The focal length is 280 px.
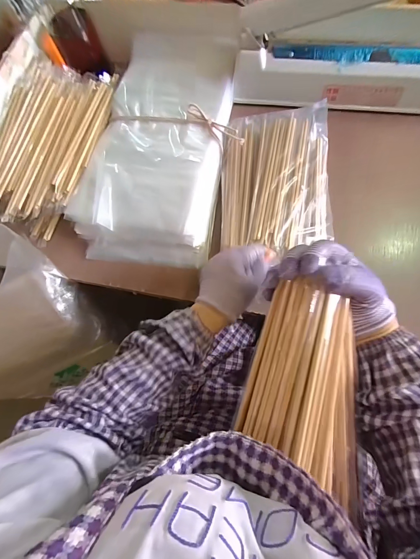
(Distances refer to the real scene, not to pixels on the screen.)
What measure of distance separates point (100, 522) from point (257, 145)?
0.505 m

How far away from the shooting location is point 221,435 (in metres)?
0.256

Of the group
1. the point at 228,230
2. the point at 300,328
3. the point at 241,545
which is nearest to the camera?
the point at 241,545

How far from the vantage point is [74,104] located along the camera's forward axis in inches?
20.07

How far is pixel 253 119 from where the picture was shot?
0.498m

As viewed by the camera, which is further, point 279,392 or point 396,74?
point 396,74

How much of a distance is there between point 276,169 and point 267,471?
400 millimetres

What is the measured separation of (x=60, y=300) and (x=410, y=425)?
1.538 ft

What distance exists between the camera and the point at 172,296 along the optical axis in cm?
43.9

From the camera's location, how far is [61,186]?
0.464m

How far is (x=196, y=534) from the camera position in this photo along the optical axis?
0.163m

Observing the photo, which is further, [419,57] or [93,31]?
[93,31]

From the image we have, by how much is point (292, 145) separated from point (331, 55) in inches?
6.22

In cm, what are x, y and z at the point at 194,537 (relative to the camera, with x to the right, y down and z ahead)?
(-0.9, 14.8, 16.1)

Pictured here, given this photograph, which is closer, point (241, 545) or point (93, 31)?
point (241, 545)

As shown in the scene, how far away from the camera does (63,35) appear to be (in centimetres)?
53.0

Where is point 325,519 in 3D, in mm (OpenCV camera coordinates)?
(80, 167, 195)

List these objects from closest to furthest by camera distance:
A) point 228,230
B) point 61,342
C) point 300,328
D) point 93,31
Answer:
point 300,328 → point 228,230 → point 61,342 → point 93,31

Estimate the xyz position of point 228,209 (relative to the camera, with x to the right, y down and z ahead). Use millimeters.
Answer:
(29, -111, 445)

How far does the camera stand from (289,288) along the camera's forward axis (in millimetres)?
275

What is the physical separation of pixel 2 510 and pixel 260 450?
0.619 ft

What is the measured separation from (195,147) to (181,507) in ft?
1.519

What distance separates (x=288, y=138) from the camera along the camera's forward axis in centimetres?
46.5
